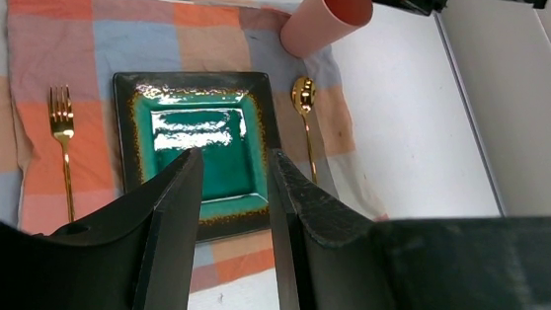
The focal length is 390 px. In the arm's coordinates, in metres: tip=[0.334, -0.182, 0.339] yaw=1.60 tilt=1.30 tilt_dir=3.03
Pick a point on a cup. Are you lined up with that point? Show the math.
Cup: at (324, 12)
Spot straight below the gripper: (120, 226)
Gap right in the picture ≈ 0.208 m
Gap up in the picture ≈ 0.259 m
Picture right, in the arm's axes = (cos(yaw), sin(yaw)) = (cos(1.60), sin(1.60)) = (-0.029, 1.000)
Picture up, in the arm's axes = (-sin(yaw), cos(yaw)) = (-1.000, -0.029)
Move = gap right · picture right + gap up · picture up = 0.208 · (-0.029, 1.000) + 0.259 · (-1.000, -0.029) = (-0.265, 0.200) m
New position = tip + move = (0.334, -0.182) + (-0.265, 0.200) = (0.069, 0.018) m
Distance to move = √((-0.265)² + 0.200²) = 0.332 m
Lined up (within 0.02 m)? 0.332 ≥ 0.02, so no
